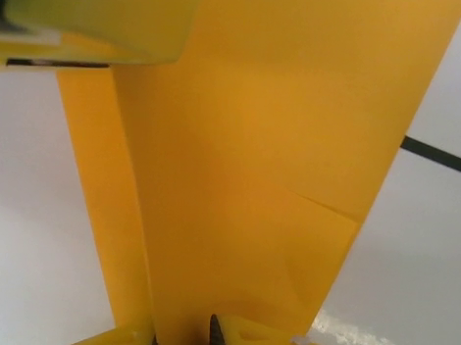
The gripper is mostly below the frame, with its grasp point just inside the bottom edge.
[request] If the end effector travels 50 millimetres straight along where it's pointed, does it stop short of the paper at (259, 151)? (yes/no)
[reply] no
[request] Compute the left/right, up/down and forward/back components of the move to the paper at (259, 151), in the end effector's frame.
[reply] It's 0.7 inches right, 1.4 inches up and 1.2 inches forward.
